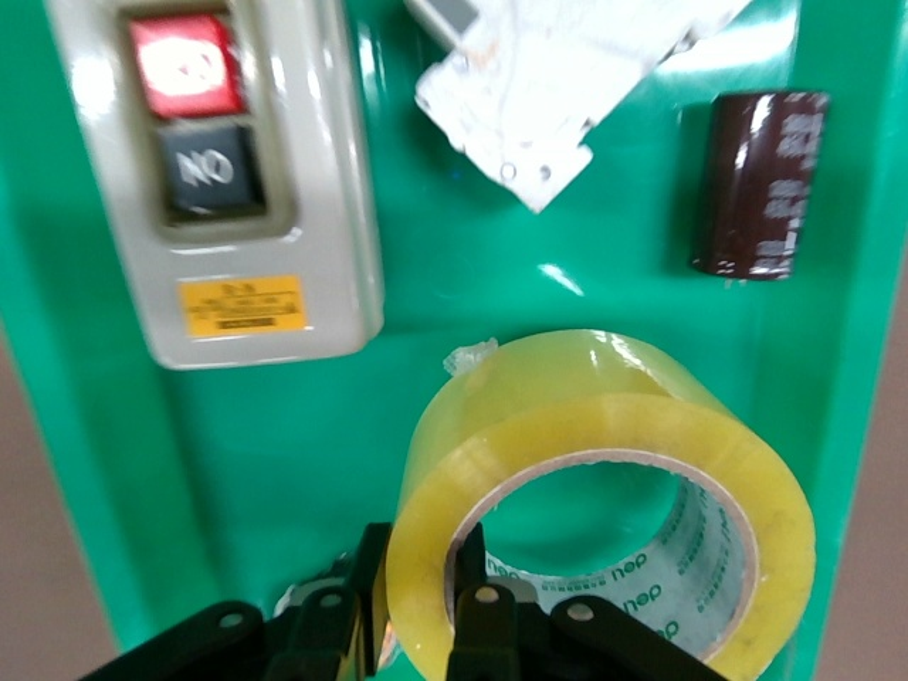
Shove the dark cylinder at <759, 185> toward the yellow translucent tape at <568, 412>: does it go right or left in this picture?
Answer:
left
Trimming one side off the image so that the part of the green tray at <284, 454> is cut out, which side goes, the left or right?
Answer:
left
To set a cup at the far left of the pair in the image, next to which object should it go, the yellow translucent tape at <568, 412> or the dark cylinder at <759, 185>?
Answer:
the yellow translucent tape
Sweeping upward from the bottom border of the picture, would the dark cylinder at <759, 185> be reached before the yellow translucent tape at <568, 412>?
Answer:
no
